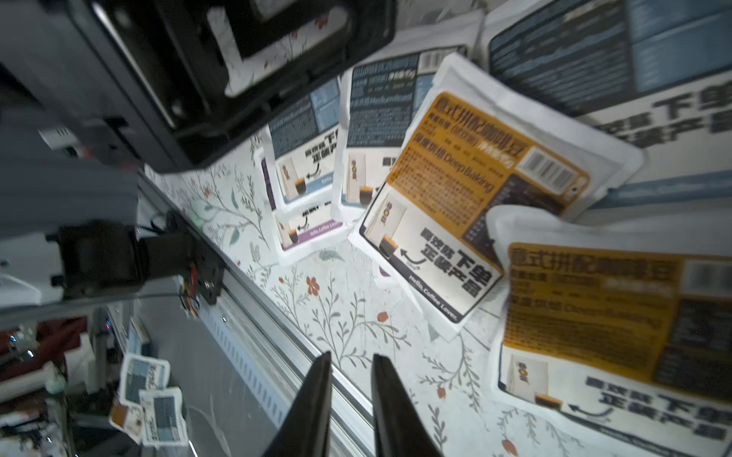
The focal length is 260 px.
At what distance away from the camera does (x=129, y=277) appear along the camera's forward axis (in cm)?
32.3

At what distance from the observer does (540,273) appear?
123 mm

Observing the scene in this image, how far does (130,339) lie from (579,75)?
2.892ft

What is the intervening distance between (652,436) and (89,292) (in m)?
0.47

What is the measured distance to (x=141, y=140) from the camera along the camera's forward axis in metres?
0.08

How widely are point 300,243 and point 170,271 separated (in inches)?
10.11

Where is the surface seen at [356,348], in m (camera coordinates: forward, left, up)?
(0.223, -0.001, -0.101)

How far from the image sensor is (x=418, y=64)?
16.5 cm

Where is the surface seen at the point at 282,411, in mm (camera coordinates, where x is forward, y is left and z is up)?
(292, 83, -199)

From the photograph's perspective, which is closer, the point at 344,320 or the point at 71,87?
the point at 71,87

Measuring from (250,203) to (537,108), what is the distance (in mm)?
290

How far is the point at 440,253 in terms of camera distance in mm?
164

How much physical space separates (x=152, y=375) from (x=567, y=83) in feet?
2.39

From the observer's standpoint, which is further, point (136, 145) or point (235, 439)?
point (235, 439)

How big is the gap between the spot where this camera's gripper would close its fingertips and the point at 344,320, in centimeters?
13.9

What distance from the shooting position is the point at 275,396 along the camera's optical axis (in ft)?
0.99

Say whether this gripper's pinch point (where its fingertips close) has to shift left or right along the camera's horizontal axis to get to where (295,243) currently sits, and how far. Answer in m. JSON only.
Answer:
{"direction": "left", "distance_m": 0.059}

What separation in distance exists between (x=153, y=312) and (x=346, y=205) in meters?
0.58

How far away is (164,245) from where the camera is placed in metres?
0.37

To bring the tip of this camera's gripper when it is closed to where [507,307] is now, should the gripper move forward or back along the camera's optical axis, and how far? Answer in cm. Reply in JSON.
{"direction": "forward", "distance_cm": 4.6}

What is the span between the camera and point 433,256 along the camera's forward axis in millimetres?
167

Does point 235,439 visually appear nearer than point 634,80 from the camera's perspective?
No

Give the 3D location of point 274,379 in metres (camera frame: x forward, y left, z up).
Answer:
(0.300, 0.095, -0.169)

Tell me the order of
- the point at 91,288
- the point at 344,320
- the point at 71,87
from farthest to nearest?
the point at 91,288
the point at 344,320
the point at 71,87

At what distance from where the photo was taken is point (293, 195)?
241 millimetres

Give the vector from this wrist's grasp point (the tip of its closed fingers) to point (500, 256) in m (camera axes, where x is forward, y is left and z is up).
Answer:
(0.045, -0.079, 0.034)

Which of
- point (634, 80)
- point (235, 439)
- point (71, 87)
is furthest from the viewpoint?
point (235, 439)
